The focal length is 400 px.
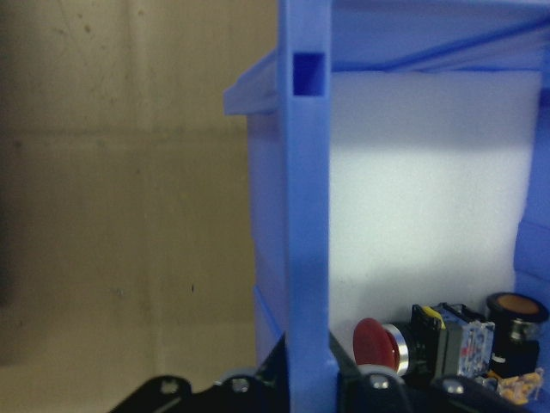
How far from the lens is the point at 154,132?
0.292m

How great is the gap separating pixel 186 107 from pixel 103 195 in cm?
9.0

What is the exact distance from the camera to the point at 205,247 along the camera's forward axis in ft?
1.030

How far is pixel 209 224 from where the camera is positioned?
0.311 m

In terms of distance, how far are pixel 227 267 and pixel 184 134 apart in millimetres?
109

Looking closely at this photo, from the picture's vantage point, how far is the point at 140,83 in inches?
11.19

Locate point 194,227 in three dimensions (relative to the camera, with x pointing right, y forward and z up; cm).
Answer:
(-6.5, 30.9, -1.7)

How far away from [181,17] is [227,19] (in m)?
0.032

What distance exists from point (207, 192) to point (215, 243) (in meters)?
0.042

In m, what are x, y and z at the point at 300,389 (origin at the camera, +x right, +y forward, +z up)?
(0.006, 0.110, -0.051)

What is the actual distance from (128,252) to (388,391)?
0.807ft

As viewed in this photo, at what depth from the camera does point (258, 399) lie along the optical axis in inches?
4.14

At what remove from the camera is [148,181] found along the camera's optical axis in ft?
0.977

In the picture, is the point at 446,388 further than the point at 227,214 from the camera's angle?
No

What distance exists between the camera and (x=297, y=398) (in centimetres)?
10.6

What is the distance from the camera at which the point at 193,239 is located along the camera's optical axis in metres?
0.311

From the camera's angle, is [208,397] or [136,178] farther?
[136,178]

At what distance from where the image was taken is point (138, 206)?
0.986ft

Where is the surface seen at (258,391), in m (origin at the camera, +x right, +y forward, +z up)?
(-0.005, 0.108, -0.050)

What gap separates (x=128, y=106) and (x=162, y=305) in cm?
15.5
